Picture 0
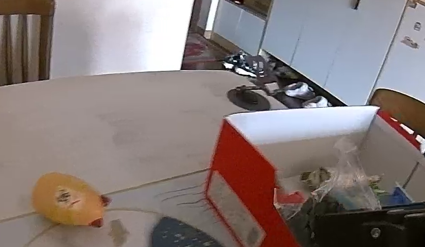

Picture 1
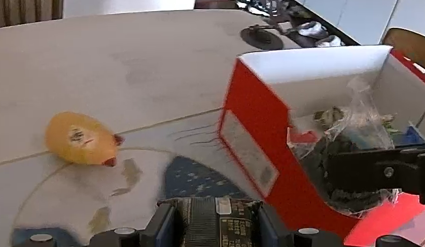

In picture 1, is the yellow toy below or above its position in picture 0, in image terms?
above
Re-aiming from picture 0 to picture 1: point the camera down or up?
down
